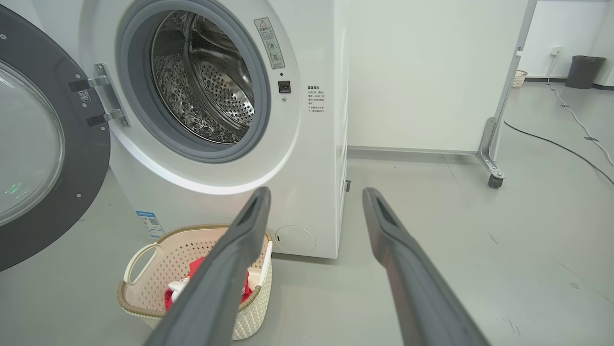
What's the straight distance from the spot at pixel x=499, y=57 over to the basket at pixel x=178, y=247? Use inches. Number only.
46.3
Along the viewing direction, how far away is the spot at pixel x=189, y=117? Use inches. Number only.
30.4
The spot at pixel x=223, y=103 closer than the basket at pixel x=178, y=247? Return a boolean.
false
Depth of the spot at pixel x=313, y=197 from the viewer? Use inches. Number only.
20.9
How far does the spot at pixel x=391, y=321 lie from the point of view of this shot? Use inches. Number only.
20.4
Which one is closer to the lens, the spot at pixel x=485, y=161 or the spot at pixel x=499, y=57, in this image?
spot at pixel x=499, y=57
